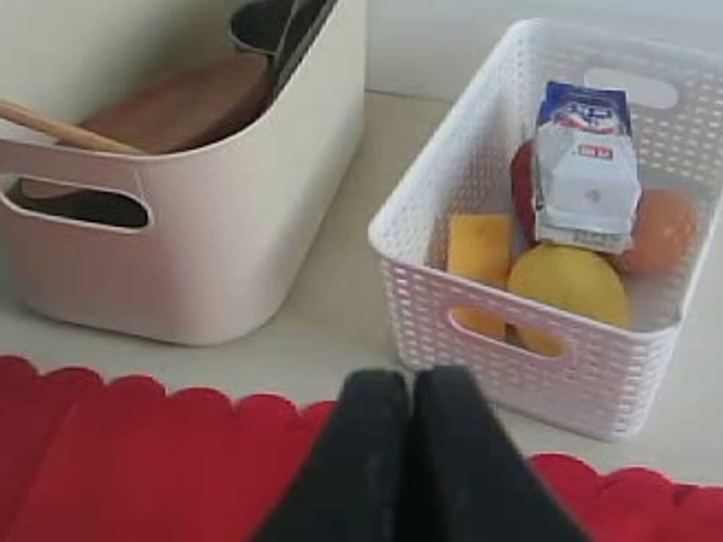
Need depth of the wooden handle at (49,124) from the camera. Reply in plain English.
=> From the lens, the wooden handle at (49,124) is about 0.442 meters away.
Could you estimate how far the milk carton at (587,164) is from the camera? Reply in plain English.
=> The milk carton at (587,164) has a depth from the camera of 0.527 meters.
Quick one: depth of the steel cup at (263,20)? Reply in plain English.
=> The steel cup at (263,20) has a depth from the camera of 0.646 meters.
